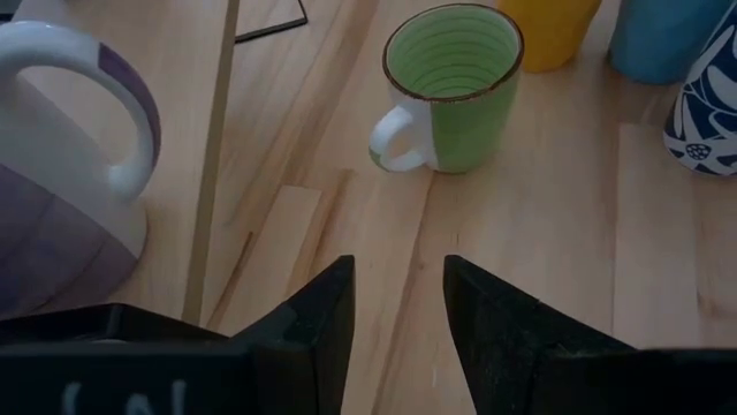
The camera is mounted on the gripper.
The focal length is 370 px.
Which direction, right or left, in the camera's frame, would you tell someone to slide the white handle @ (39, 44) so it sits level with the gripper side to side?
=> right
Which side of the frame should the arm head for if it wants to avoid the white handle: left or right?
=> right
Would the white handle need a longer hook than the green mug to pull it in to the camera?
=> no
